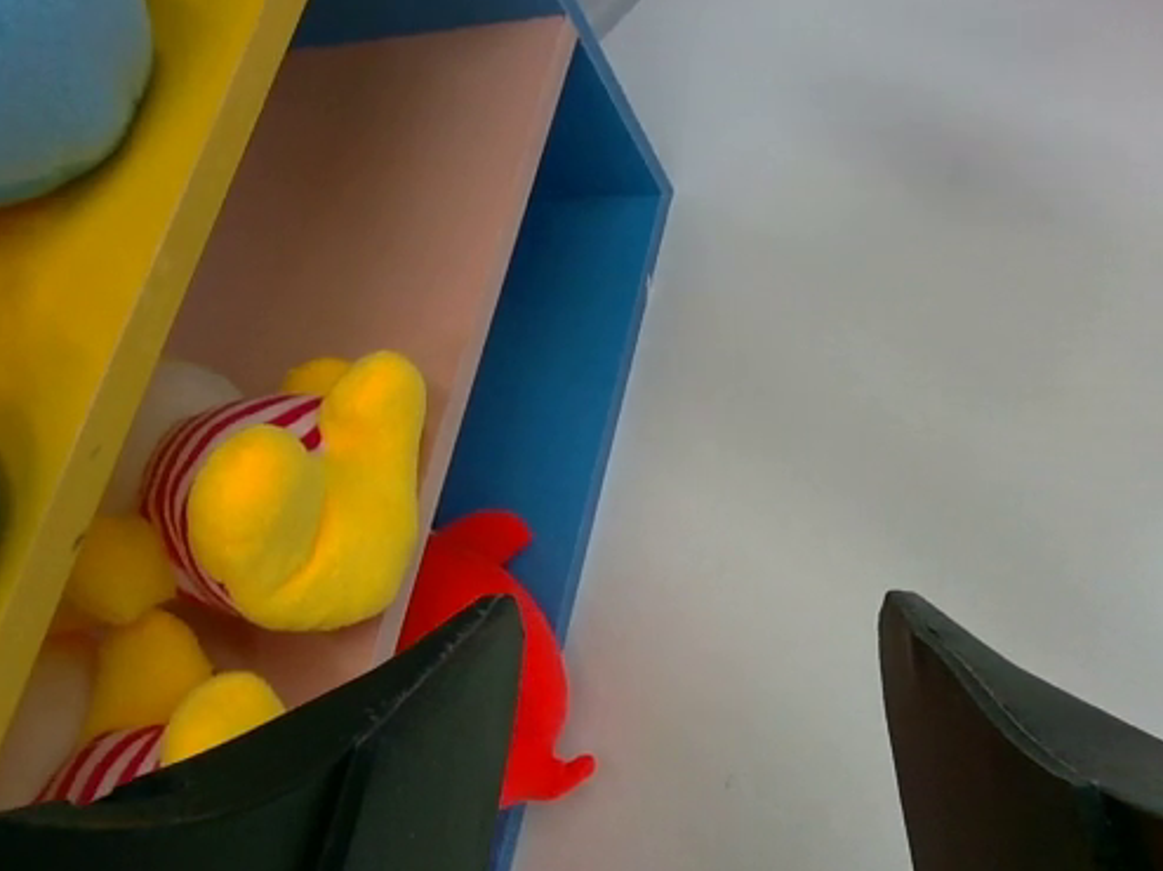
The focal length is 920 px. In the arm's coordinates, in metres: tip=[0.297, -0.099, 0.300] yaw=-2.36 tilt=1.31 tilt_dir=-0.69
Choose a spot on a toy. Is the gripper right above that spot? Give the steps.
Toy: pixel (36, 22)
Going straight down, the gripper lands at: (927, 799)
Gap right in the image ≈ -0.156 m
Gap up in the image ≈ 0.154 m
Image right, in the arm's axes = (cos(yaw), sin(yaw)) = (cos(-2.36), sin(-2.36)) = (-0.710, -0.704)
Image up, in the arm's axes = (-sin(yaw), cos(yaw)) = (0.704, -0.710)
Move = gap right × image right + gap up × image up = -0.156 × (-0.710, -0.704) + 0.154 × (0.704, -0.710) = (0.219, 0.000) m
Target = tip + move = (0.297, -0.099) + (0.219, 0.000) = (0.516, -0.099) m
Length of the move = √(0.219² + 0.000²) = 0.219 m
Lined up (within 0.02 m)? 0.219 ≥ 0.02, so no
